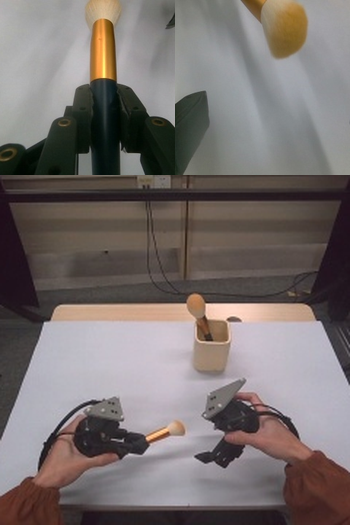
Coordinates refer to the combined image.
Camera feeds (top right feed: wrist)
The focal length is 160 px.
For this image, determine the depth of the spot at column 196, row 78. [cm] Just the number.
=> 17.0
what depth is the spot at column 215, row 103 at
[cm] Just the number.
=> 16.0
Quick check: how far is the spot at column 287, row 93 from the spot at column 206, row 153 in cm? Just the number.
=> 9.4
